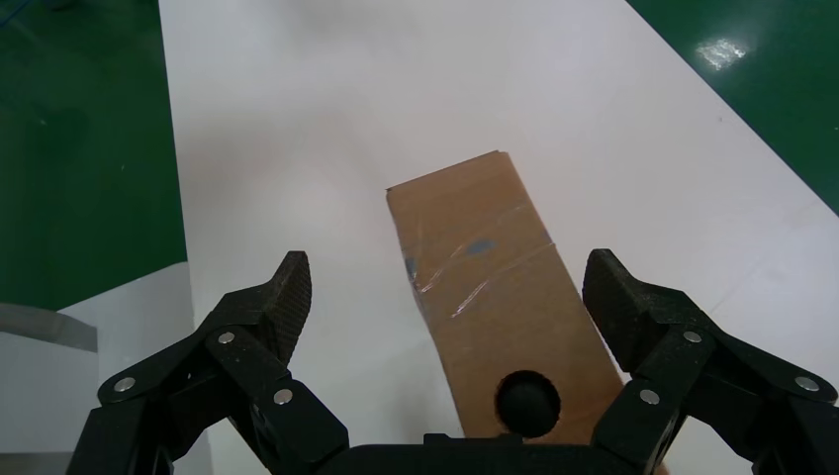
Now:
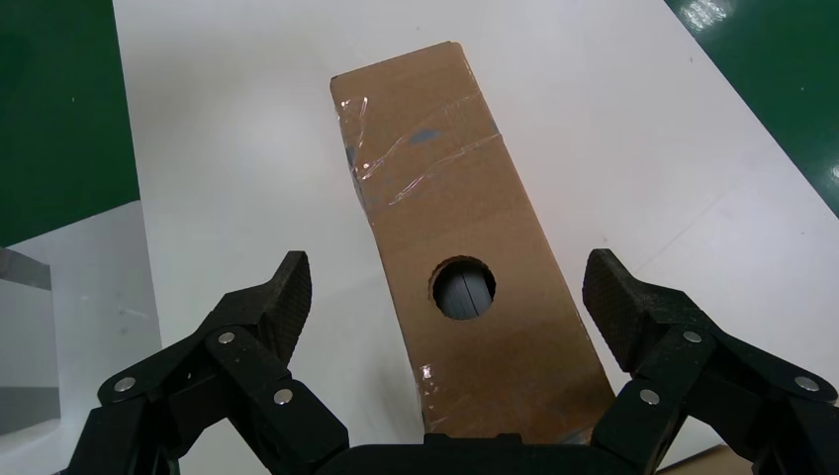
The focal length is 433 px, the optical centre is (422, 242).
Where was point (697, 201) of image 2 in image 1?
[741, 264]
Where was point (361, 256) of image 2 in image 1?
[401, 328]
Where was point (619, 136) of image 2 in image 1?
[654, 199]
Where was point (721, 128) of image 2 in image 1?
[759, 188]
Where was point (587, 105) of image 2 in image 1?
[619, 170]
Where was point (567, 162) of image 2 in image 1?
[603, 228]
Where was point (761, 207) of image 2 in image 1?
[812, 269]
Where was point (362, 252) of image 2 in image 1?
[402, 324]
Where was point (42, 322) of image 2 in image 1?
[87, 384]
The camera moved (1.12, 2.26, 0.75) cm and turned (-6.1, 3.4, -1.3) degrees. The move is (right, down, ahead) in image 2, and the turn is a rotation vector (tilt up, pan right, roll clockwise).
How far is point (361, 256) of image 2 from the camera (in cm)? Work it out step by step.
Same point in image 1: (401, 328)
Lens distortion: small
Without the rotation = (401, 328) rotated by (6.1, -3.4, 1.3) degrees = (374, 280)
Disparity in y = 280 − 256 = 24 px
Pixels from centre = 280 − 242 = 38 px
Depth = (focal length × move down − pixels from centre × move ahead) ÷ disparity = (433 × 2.26 − 38 × 0.75) ÷ 24 = (978.58 − 28.5) ÷ 24 = 950.08 ÷ 24 = 39.6 cm
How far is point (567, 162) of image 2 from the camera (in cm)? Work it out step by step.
Same point in image 1: (603, 228)
Lens distortion: small
Without the rotation = (603, 228) rotated by (6.1, -3.4, 1.3) degrees = (576, 186)
Disparity in y = 186 − 162 = 24 px
Pixels from centre = 186 − 242 = -56 px
Depth = (focal length × move down − pixels from centre × move ahead) ÷ disparity = (433 × 2.26 − (-56) × 0.75) ÷ 24 = (978.58 − (-42)) ÷ 24 = 1020.58 ÷ 24 = 42.5 cm
